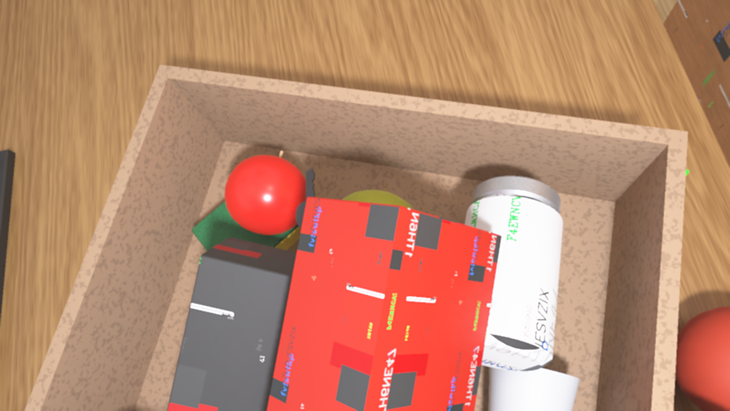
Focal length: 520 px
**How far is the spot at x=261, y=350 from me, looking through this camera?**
0.331 metres

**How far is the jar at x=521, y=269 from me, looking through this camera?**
0.335 metres

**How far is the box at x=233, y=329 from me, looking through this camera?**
0.330 metres

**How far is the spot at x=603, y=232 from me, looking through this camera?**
0.450 metres

